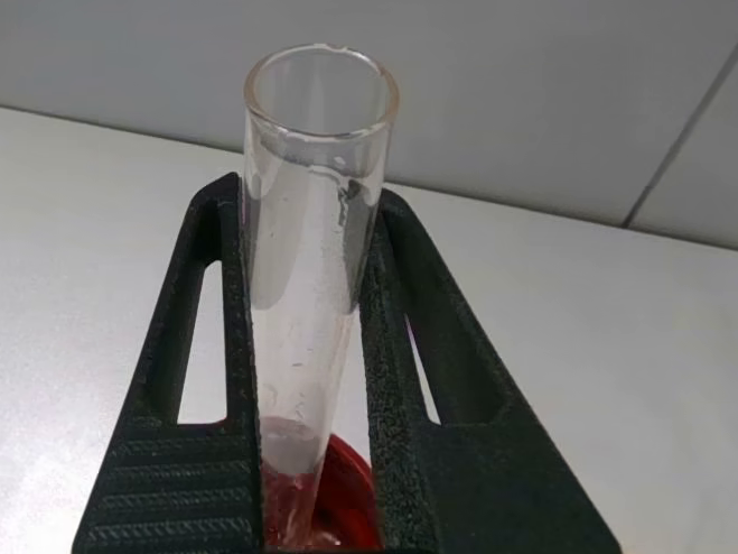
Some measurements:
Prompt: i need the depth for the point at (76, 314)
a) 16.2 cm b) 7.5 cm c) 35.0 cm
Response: c

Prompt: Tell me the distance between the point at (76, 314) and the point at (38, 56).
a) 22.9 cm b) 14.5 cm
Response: b

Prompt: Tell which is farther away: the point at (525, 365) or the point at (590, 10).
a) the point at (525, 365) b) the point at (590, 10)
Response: a

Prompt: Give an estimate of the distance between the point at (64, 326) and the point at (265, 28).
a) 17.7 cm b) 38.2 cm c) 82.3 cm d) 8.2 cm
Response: a

